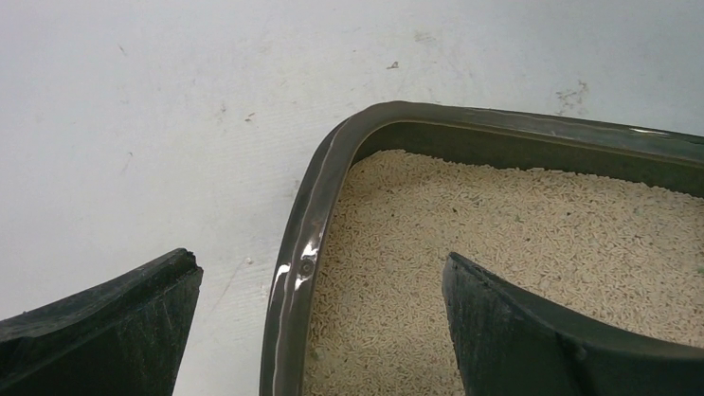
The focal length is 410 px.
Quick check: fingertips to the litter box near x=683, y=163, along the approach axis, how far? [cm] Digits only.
9.8
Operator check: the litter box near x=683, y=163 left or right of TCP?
right
